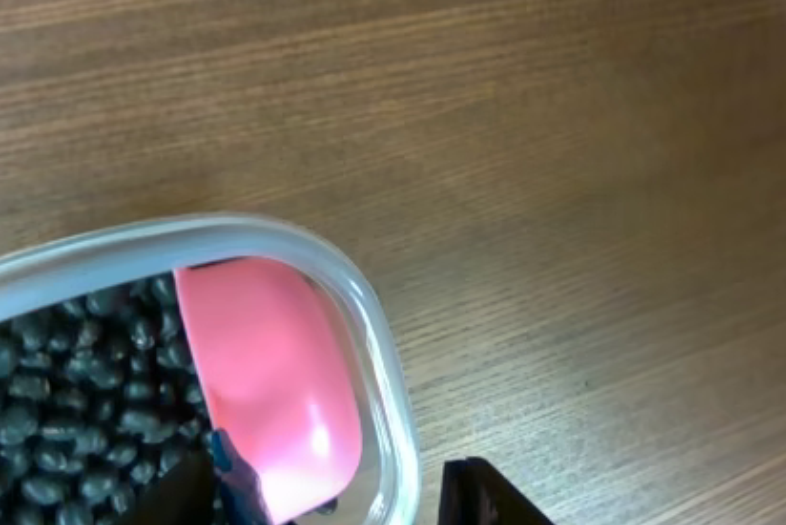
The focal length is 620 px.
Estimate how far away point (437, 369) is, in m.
0.26
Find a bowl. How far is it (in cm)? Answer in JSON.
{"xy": [52, 272], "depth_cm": 13.8}
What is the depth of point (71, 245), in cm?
14.3
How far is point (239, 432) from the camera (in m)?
0.15
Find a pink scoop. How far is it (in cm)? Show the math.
Location: (269, 356)
Endpoints: (206, 404), (346, 363)
Apparent size = √((346 − 206)² + (404 − 363)²) = 146 px
Physical size ≈ 3.8 cm
Distance = focal length × physical size / apparent size = 620 × 3.8 / 146 = 16.1 cm
